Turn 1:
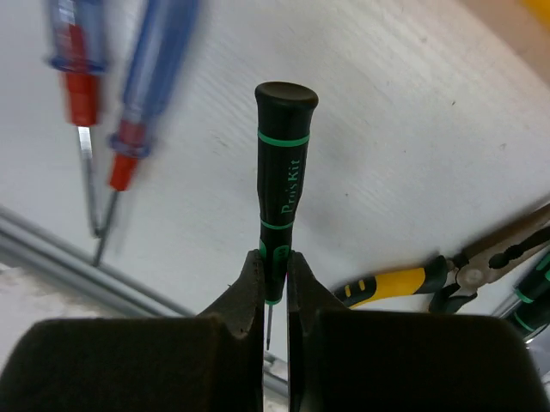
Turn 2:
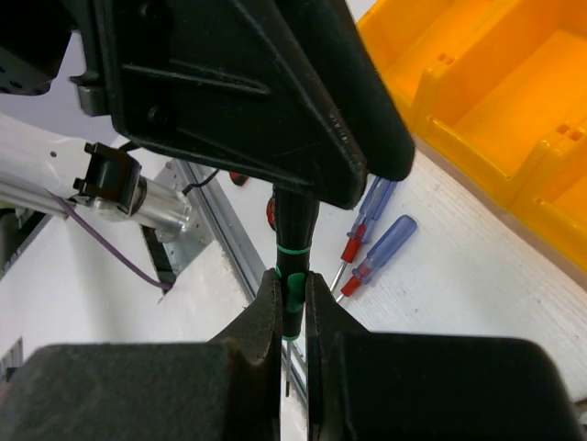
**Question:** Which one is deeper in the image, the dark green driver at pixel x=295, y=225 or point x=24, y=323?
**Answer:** point x=24, y=323

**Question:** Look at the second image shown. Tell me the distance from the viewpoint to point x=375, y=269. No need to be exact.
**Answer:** 36 centimetres

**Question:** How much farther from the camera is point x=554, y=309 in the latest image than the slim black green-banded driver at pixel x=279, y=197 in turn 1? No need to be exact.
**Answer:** 17 centimetres

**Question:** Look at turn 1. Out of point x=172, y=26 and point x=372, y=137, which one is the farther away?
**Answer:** point x=372, y=137

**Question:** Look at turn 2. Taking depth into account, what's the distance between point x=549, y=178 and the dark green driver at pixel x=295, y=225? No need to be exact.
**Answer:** 23 centimetres

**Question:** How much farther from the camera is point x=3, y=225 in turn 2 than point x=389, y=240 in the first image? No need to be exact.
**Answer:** 82 centimetres

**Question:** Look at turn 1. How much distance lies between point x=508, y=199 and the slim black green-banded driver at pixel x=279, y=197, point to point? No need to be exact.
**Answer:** 13 centimetres

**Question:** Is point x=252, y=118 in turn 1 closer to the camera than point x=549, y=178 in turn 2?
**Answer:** yes

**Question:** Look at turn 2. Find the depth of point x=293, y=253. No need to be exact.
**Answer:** 13 centimetres

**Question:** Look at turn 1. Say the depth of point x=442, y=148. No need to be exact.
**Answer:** 16 centimetres

